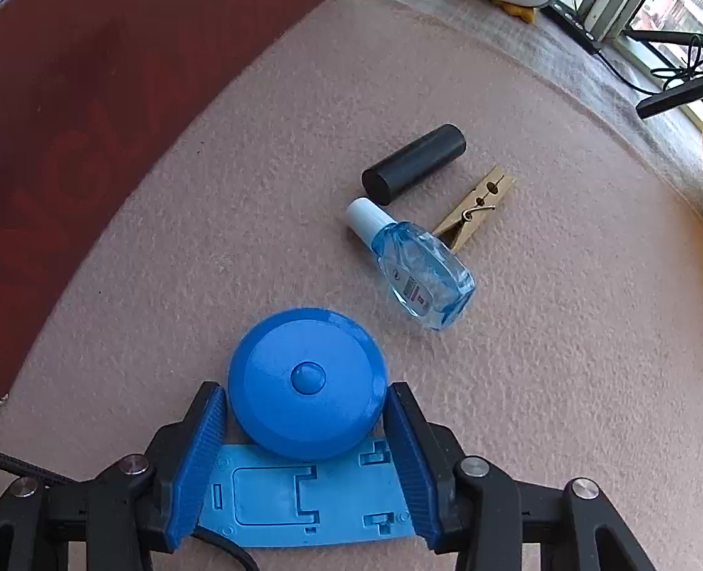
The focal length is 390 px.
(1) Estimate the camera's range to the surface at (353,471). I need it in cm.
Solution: 11.7
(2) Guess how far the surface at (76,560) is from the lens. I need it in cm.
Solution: 9.0
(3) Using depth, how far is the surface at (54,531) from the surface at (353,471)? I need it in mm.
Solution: 91
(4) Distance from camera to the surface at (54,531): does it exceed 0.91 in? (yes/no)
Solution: yes
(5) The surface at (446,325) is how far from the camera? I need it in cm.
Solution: 13.3
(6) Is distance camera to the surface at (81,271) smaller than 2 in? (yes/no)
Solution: no
